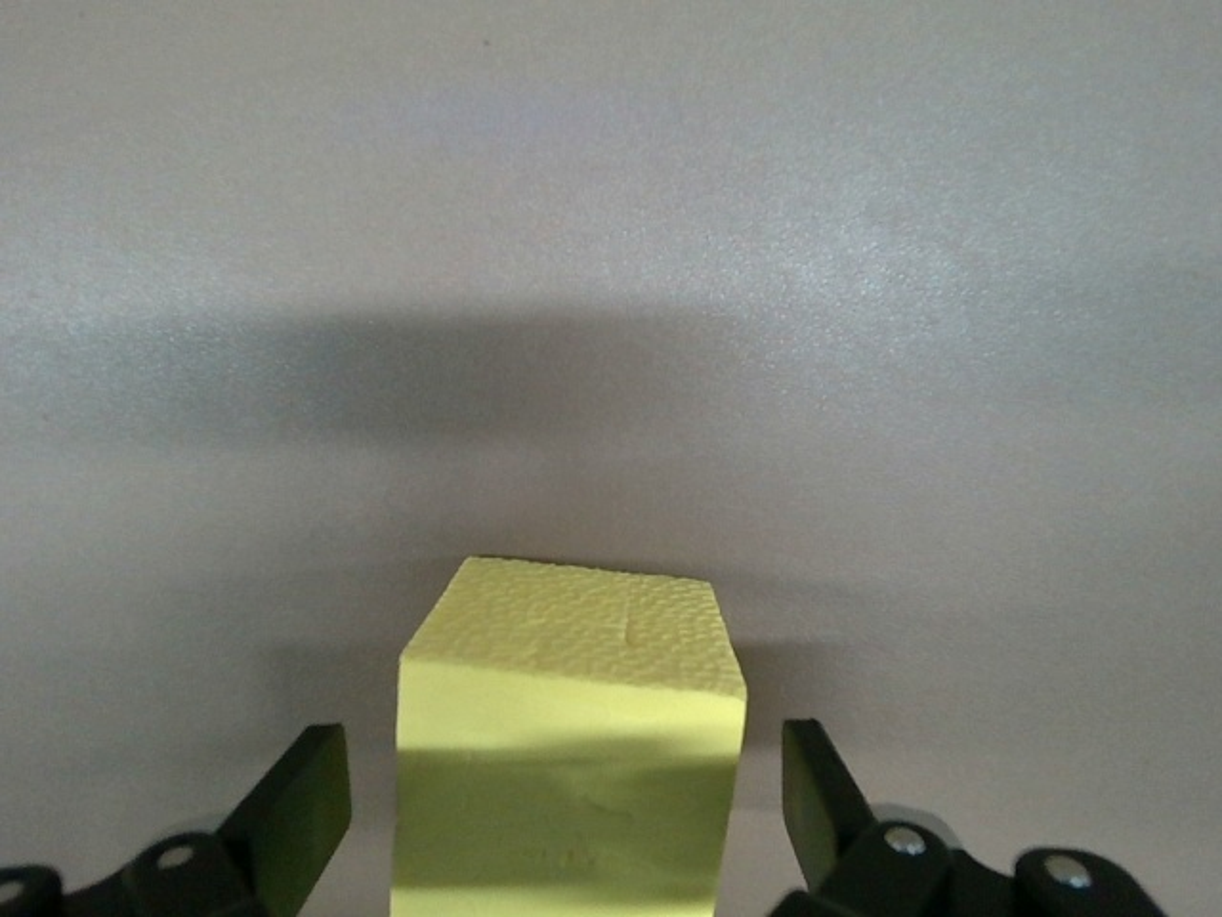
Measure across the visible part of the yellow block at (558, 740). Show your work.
True size ≈ 5.7 cm
Edge pixels: (397, 735), (739, 747)
Size in pixels = √((739 - 397)² + (747 - 735)²) = 342 px
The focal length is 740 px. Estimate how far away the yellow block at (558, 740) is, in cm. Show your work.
Depth = focal length · true size / size in pixels = 740 · 5.7 / 342 = 12.3 cm
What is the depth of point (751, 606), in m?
0.179
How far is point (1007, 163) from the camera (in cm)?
15.9
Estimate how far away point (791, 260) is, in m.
0.165
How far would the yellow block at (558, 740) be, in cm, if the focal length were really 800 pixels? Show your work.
Depth = focal length · true size / size in pixels = 800 · 5.7 / 342 = 13.3 cm
